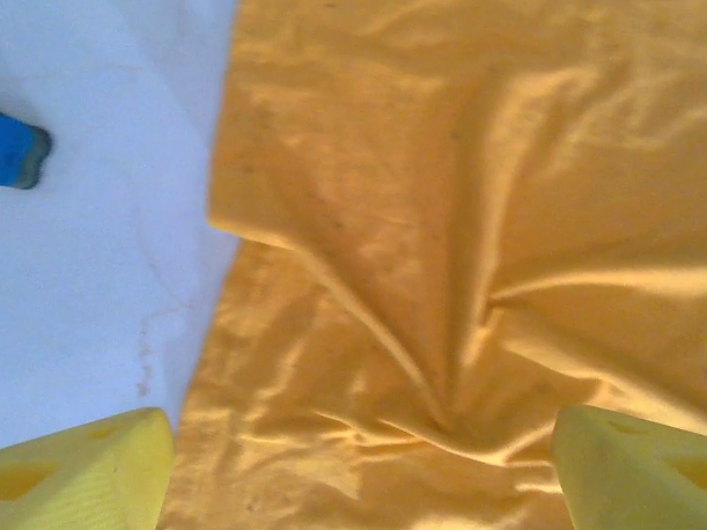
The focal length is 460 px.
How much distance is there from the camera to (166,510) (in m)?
0.27

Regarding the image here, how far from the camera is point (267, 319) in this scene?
0.26 m

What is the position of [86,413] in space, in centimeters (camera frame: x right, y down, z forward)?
(-16.0, 8.9, 27.0)

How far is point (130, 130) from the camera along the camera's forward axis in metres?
0.26

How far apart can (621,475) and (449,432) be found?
0.19 m

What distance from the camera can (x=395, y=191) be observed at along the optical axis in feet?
0.83

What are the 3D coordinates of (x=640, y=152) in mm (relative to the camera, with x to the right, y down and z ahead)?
(155, -61, 243)

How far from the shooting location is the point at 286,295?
10.14 inches

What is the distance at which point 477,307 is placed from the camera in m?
0.25

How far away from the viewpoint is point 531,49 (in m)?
0.24

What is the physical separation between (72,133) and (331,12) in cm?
16.6

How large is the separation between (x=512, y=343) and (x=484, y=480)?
7.9cm

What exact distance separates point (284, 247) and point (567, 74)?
182 mm

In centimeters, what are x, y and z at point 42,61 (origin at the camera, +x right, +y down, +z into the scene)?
(-18.2, -11.9, 26.3)

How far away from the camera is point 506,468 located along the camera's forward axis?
25.4 cm

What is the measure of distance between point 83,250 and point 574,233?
280mm

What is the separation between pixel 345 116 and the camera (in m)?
0.25

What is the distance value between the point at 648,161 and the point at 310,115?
0.19 meters
